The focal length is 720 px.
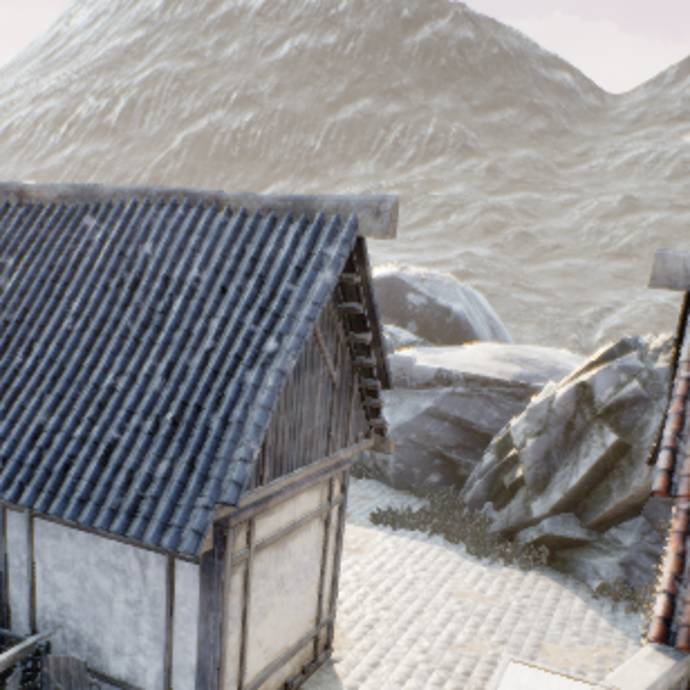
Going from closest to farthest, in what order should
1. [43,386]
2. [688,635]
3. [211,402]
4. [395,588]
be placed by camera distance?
[688,635] → [211,402] → [43,386] → [395,588]

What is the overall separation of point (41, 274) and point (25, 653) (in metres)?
4.33

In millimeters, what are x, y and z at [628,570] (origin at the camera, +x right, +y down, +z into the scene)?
(5453, 4352, 13209)

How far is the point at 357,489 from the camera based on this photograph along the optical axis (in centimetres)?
1818

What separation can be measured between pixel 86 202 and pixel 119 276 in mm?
1511

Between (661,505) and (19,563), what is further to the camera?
(661,505)

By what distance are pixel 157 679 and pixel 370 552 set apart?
23.3ft

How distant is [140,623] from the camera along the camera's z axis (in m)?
7.41

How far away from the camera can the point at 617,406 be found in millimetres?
14835

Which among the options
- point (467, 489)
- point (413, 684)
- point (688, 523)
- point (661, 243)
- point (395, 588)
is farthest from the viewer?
point (661, 243)

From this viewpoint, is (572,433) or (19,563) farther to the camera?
(572,433)

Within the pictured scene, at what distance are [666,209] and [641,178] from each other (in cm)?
1032

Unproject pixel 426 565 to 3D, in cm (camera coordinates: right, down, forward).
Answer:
(162, 437, 1354)

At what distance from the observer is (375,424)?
10.0 metres

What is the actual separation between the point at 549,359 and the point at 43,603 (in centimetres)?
2133

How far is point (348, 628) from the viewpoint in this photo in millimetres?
10683

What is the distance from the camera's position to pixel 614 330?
1874 inches

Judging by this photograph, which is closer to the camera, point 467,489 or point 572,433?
point 572,433

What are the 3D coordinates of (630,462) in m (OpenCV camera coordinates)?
(5.63, 2.38, 13.96)

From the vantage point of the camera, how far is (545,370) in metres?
25.0

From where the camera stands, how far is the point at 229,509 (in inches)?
270

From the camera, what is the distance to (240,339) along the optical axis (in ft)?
23.6

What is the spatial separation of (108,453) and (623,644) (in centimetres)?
890
